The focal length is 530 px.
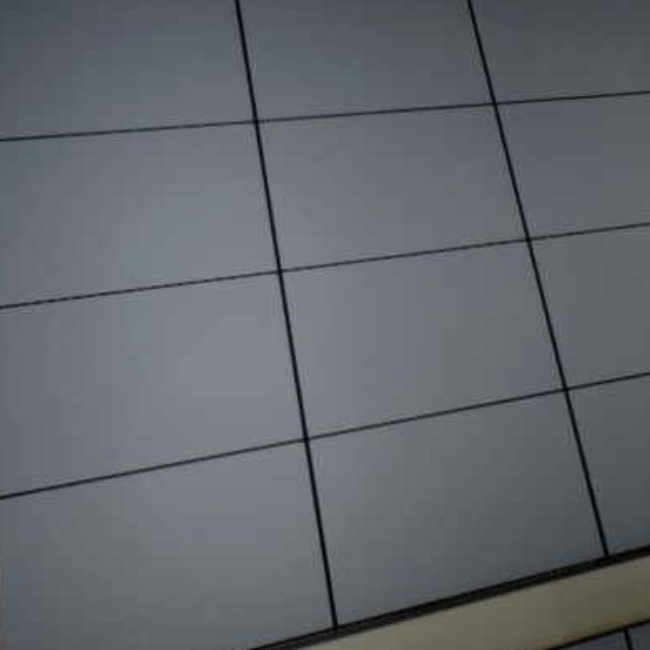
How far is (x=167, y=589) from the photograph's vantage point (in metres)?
1.42

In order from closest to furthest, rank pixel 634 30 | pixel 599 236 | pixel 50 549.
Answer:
pixel 50 549 < pixel 599 236 < pixel 634 30

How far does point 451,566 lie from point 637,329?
3.12 feet

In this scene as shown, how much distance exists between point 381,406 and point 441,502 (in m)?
0.32

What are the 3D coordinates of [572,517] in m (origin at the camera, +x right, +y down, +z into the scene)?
(0.73, 0.56, 1.59)

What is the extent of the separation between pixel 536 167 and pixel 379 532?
4.14 ft

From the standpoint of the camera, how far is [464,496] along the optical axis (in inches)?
61.2

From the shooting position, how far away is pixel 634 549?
160cm

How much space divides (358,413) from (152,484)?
1.92 ft

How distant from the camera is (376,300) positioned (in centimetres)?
160

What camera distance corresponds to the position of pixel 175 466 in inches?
57.4

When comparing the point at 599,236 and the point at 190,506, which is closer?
the point at 190,506

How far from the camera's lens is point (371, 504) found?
152 centimetres

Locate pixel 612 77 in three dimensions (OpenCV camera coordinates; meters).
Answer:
(1.04, -0.90, 1.85)

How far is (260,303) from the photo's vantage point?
5.09 feet

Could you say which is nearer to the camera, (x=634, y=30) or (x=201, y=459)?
(x=201, y=459)

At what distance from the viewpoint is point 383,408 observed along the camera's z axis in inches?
61.4

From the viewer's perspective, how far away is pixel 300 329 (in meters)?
1.56

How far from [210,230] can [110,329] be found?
1.29ft

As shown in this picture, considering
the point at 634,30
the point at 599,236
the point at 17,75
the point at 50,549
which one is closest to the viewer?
the point at 50,549

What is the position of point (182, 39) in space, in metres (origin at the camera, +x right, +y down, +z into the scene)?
(-0.45, -0.91, 1.64)

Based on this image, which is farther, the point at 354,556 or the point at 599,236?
the point at 599,236

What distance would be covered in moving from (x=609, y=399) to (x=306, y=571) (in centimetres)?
104
